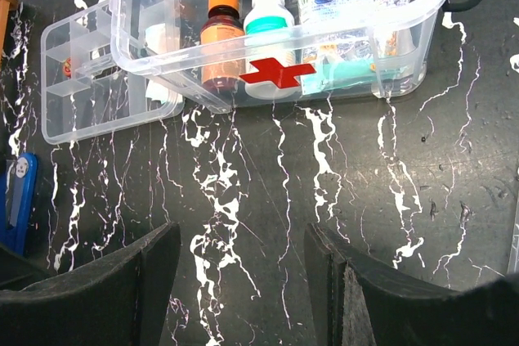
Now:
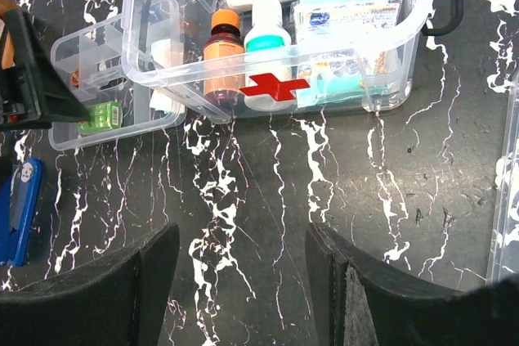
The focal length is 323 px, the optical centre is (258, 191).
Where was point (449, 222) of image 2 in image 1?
[467, 217]
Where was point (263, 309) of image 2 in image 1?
[269, 308]
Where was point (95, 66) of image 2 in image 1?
[87, 54]
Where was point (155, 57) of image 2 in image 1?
[149, 43]
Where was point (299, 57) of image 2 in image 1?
[303, 39]
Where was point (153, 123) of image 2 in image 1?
[149, 113]
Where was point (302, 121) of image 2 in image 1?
[307, 109]
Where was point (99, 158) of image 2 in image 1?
[95, 151]
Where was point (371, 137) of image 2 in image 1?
[382, 126]
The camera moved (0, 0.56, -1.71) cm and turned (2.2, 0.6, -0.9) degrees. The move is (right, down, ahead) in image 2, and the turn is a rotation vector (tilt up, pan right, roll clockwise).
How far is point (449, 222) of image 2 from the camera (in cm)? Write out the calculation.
Match in image 1: (467, 217)
Lens distortion: small
Without the rotation = (467, 217) rotated by (-2.2, -0.6, 0.9) degrees = (463, 233)
Shift in x = 463 - 449 = 14 px
Pixels from centre = 463 - 258 = 205 px
Depth = (focal length · move right - pixels from centre · move ahead) / shift = (323 · 0 - 205 · (-1.71)) / 14 = (0 - (-350.55)) / 14 = 350.55 / 14 = 25.0 cm
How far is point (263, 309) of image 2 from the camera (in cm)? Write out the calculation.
Match in image 1: (269, 308)
Lens distortion: small
Without the rotation = (269, 308) rotated by (-2.2, -0.6, 0.9) degrees = (264, 322)
Shift in y = 322 - 309 = 13 px
Pixels from centre = 322 - 191 = 131 px
Depth = (focal length · move down - pixels from centre · move ahead) / shift = (323 · 0.56 - 131 · (-1.71)) / 13 = (180.88 - (-224.01)) / 13 = 404.89 / 13 = 31.1 cm
